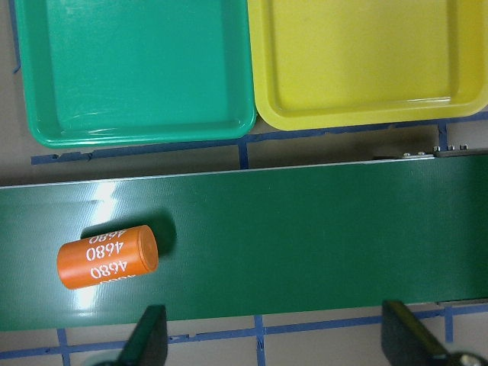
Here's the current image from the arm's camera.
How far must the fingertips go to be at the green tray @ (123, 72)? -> About 34.3 cm.
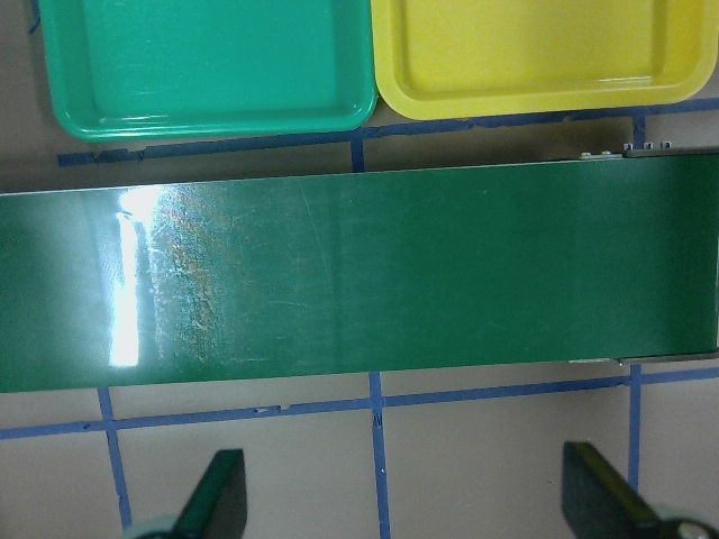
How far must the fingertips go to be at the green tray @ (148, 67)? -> About 38.7 cm.
